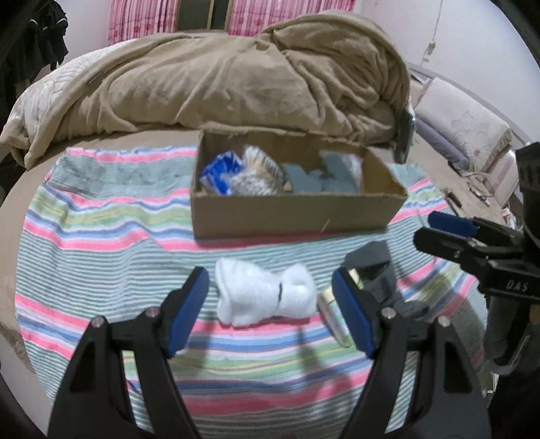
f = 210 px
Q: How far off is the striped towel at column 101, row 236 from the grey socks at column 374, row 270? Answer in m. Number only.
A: 0.309
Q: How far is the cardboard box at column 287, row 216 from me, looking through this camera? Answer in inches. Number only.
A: 8.0
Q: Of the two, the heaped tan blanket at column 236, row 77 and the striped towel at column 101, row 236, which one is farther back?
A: heaped tan blanket
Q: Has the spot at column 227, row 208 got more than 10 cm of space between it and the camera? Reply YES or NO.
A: YES
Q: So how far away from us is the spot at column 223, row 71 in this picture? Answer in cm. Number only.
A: 36.5
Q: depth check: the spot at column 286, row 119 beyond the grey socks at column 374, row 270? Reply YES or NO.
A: YES
